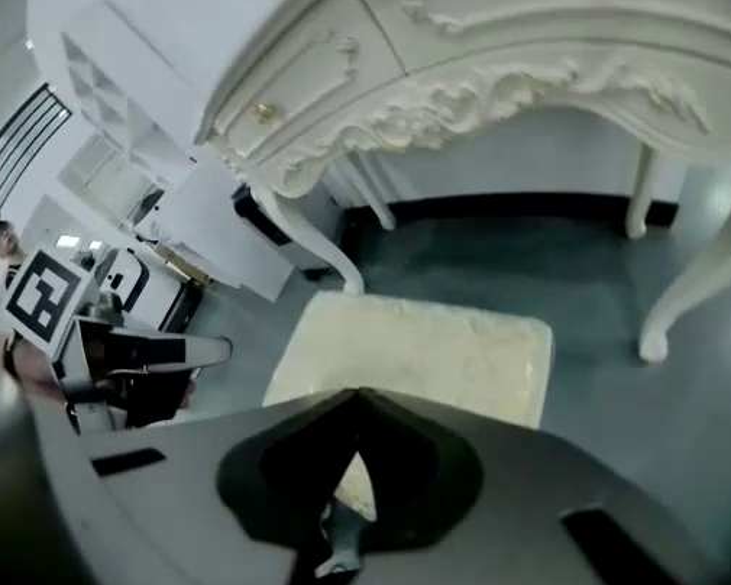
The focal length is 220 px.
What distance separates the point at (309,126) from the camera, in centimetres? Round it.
Approx. 27 cm
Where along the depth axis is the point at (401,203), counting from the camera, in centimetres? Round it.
Approx. 90 cm
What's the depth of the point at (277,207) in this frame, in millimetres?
Approx. 517 mm
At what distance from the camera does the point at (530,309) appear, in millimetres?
Approx. 553 mm
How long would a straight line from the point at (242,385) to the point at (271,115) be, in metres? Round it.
Approx. 1.24 m
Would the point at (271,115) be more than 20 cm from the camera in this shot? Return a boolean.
True
